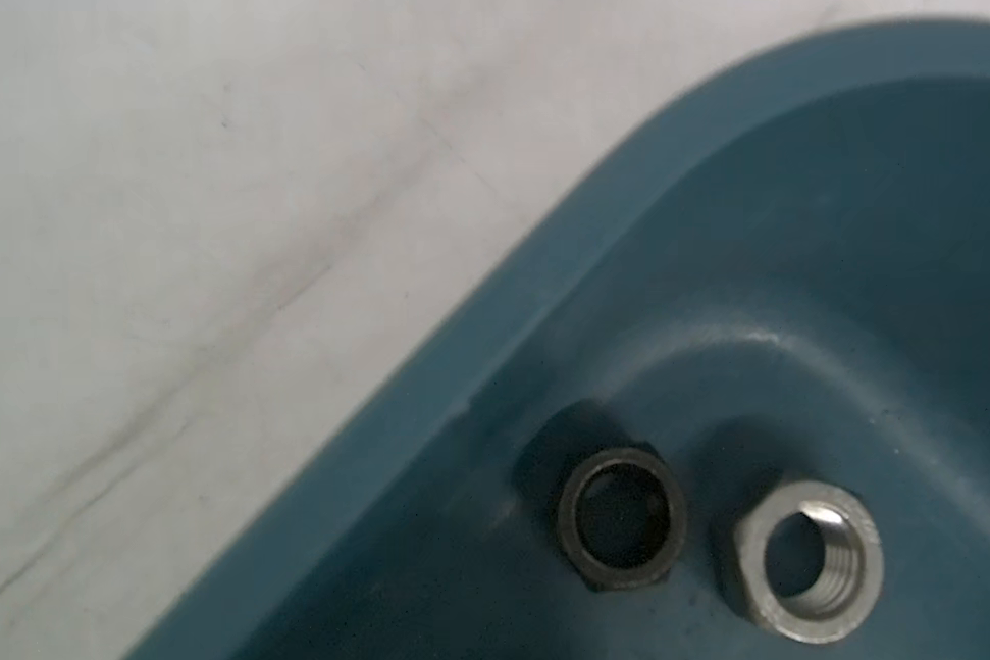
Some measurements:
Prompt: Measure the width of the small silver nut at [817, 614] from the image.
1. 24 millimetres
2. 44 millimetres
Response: 1.

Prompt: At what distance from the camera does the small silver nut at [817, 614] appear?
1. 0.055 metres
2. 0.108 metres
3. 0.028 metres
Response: 2.

